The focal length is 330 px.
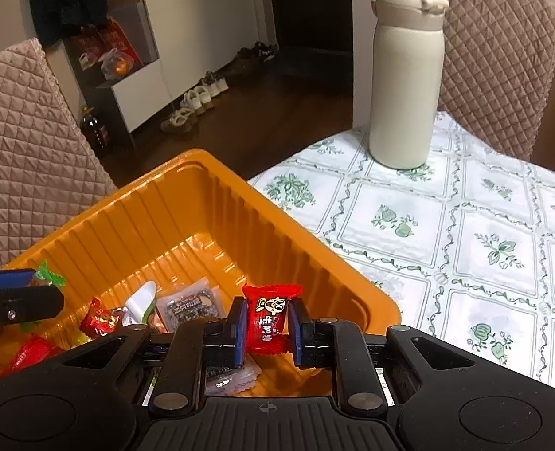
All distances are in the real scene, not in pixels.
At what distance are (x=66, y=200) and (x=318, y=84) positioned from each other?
193.3cm

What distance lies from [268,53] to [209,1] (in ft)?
2.409

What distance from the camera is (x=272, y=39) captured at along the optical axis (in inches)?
104.70

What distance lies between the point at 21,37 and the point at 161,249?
184.7cm

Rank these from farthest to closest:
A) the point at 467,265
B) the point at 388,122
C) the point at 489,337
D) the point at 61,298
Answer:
the point at 388,122 > the point at 467,265 > the point at 489,337 > the point at 61,298

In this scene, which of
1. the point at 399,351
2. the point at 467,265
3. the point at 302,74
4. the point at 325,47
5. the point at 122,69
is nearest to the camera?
the point at 399,351

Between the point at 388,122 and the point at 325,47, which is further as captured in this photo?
the point at 325,47

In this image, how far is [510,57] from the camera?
629 mm

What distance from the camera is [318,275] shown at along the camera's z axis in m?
0.183

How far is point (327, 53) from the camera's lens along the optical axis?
2551 millimetres

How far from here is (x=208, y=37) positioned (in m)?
2.035

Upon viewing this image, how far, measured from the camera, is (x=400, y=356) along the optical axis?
0.077 m

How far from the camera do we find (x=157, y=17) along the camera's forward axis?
1.588m

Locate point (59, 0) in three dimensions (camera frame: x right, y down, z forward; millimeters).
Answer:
(-1131, -1187, 1147)

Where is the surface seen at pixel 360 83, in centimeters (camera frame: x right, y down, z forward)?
(31.7, -53.9, 115.3)

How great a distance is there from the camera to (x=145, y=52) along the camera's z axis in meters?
1.660

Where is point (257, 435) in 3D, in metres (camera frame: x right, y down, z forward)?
(-0.003, 0.036, 0.049)

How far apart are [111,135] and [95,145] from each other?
0.119 m

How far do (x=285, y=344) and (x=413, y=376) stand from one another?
6.8 cm

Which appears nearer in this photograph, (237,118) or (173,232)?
(173,232)

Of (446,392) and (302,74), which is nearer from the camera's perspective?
(446,392)

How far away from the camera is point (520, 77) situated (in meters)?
0.643

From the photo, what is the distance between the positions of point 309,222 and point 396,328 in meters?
0.199
